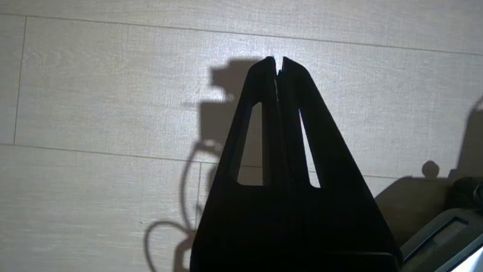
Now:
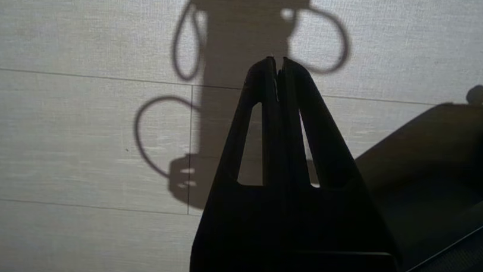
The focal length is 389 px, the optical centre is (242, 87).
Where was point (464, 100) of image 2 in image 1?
[421, 174]
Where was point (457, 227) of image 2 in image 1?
[413, 243]
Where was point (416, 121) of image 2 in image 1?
[385, 193]
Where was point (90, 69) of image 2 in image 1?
[121, 148]
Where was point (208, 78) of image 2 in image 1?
[213, 156]
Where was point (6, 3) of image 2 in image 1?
[66, 96]
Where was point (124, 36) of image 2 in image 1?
[150, 121]
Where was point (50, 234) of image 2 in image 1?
out of view
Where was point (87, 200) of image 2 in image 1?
out of view
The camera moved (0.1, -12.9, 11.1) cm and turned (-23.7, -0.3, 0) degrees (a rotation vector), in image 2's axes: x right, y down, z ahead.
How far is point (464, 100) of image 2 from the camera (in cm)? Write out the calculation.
Match in image 1: (421, 174)
Lens distortion: small
Without the rotation = (421, 174) rotated by (23.7, 0.3, 0) degrees = (422, 11)
Parallax in y = 11 - 100 = -89 px
Pixels from centre = 11 - 87 = -76 px
Depth = (focal length · move down - pixels from centre · move ahead) / parallax = (389 · (-12.9) - (-76) · 11.1) / (-89) = (-5018.1 - (-843.6)) / (-89) = -4174.5 / (-89) = 46.9 cm
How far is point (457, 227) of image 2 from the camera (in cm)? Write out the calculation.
Match in image 1: (413, 243)
Lens distortion: small
Without the rotation = (413, 243) rotated by (23.7, 0.3, 0) degrees = (403, 75)
Parallax in y = 75 - 227 = -152 px
Pixels from centre = 75 - 87 = -12 px
Depth = (focal length · move down - pixels from centre · move ahead) / parallax = (389 · (-12.9) - (-12) · 11.1) / (-152) = (-5018.1 - (-133.2)) / (-152) = -4884.9 / (-152) = 32.1 cm
